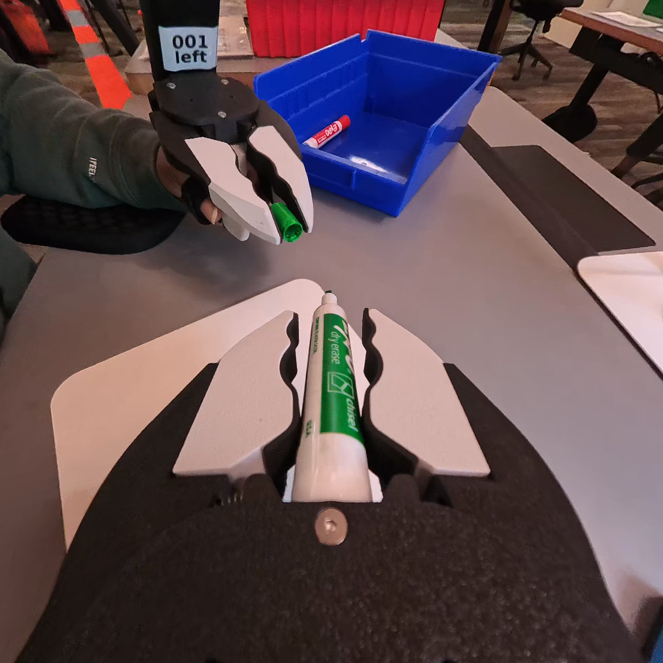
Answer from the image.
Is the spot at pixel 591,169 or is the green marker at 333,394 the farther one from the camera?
spot at pixel 591,169
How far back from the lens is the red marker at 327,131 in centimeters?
42.2
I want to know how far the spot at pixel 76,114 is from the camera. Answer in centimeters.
26.6
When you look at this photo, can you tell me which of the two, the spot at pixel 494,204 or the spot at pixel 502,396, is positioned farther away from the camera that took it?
spot at pixel 494,204
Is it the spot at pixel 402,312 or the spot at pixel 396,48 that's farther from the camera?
spot at pixel 396,48
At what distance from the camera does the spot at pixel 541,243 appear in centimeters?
33.2
